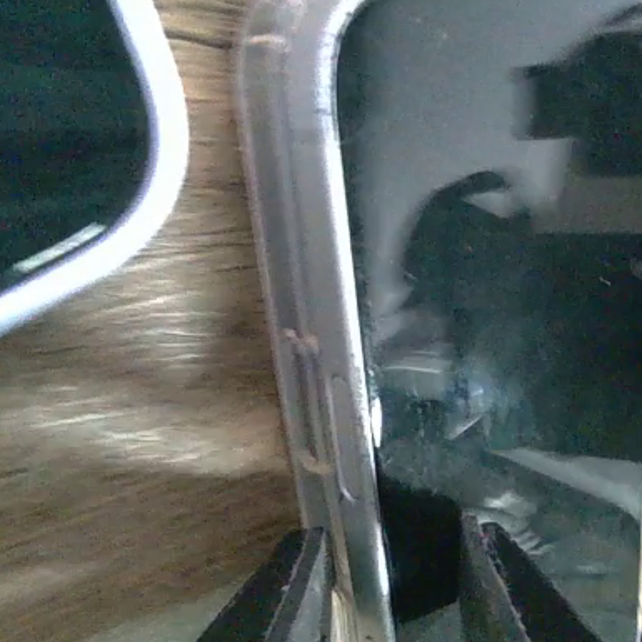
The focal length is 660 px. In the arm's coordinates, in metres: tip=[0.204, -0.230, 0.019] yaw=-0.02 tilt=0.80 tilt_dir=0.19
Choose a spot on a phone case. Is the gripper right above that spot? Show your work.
Phone case: at (292, 32)
Spot straight below the gripper: (394, 563)
Error right in the image ≈ -0.012 m
Error up in the image ≈ 0.070 m
Image right, in the arm's axes = (cos(yaw), sin(yaw)) = (cos(-0.02), sin(-0.02)) = (1.000, -0.020)
Image up, in the arm's axes = (-sin(yaw), cos(yaw)) = (0.020, 1.000)
Move = error right × image right + error up × image up = -0.012 × (1.000, -0.020) + 0.070 × (0.020, 1.000) = (-0.011, 0.070) m
New position = tip + move = (0.204, -0.230) + (-0.011, 0.070) = (0.193, -0.160) m
Length of the move = √((-0.011)² + 0.070²) = 0.071 m
Lined up (within 0.02 m)? 0.071 ≥ 0.02, so no
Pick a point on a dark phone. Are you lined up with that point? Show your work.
Dark phone: at (501, 107)
Spot straight below the gripper: (394, 563)
Error right in the image ≈ 0.015 m
Error up in the image ≈ 0.063 m
Image right, in the arm's axes = (cos(yaw), sin(yaw)) = (cos(-0.02), sin(-0.02)) = (1.000, -0.020)
Image up, in the arm's axes = (-sin(yaw), cos(yaw)) = (0.020, 1.000)
Move = error right × image right + error up × image up = 0.015 × (1.000, -0.020) + 0.063 × (0.020, 1.000) = (0.016, 0.063) m
New position = tip + move = (0.204, -0.230) + (0.016, 0.063) = (0.220, -0.167) m
Length of the move = √(0.016² + 0.063²) = 0.065 m
Lined up (within 0.02 m)? 0.065 ≥ 0.02, so no
